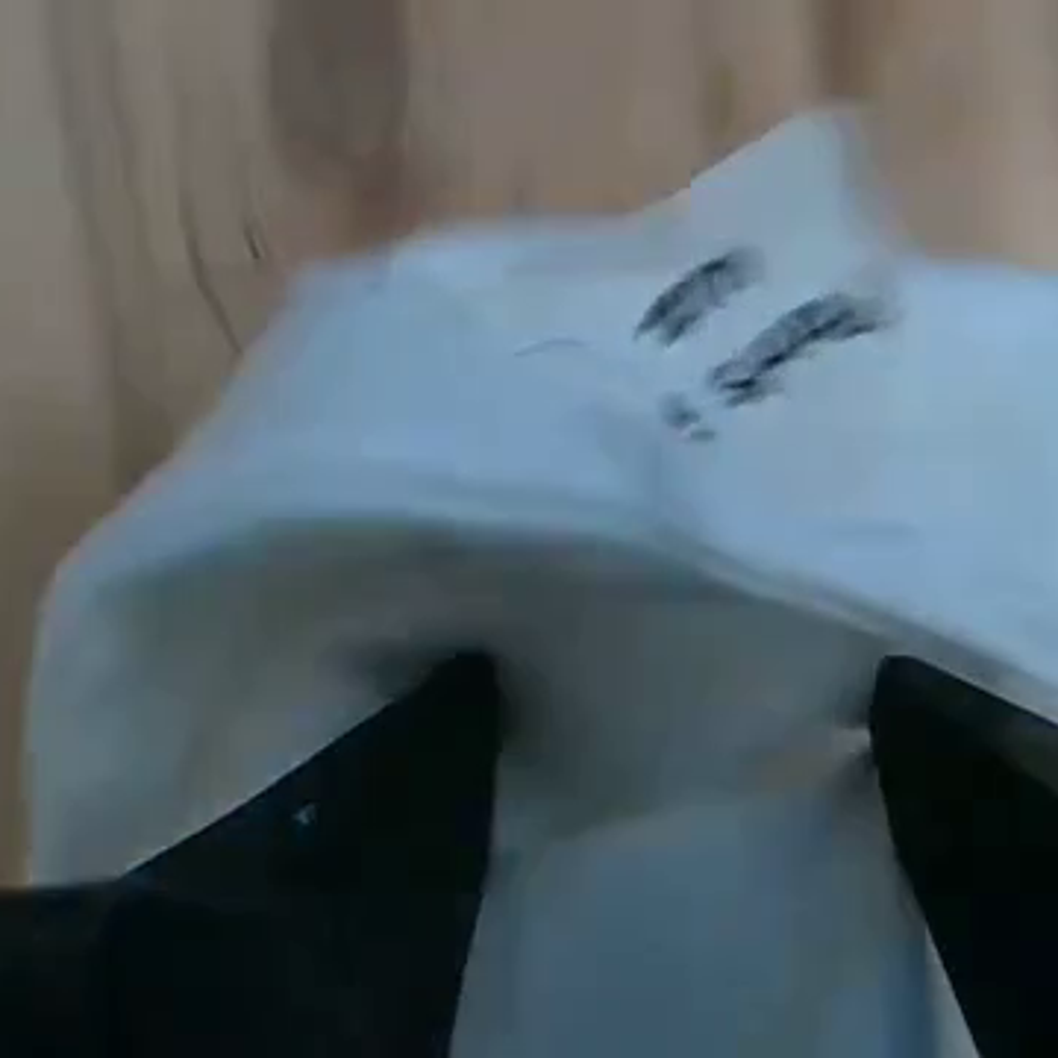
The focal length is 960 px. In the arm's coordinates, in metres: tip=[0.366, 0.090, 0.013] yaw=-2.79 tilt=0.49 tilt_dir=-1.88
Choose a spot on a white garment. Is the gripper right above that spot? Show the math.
White garment: pixel (442, 489)
Spot straight below the gripper: (705, 695)
Error right in the image ≈ -0.034 m
Error up in the image ≈ 0.022 m
Image right, in the arm's axes = (cos(yaw), sin(yaw)) = (cos(-2.79), sin(-2.79)) = (-0.939, -0.344)
Image up, in the arm's axes = (-sin(yaw), cos(yaw)) = (0.344, -0.939)
Move = error right × image right + error up × image up = -0.034 × (-0.939, -0.344) + 0.022 × (0.344, -0.939) = (0.039, -0.009) m
Goal = tip + move = (0.366, 0.090) + (0.039, -0.009) = (0.405, 0.081) m
Distance to move = √(0.039² + (-0.009)²) = 0.040 m
Lined up (within 0.02 m)? 0.040 ≥ 0.02, so no
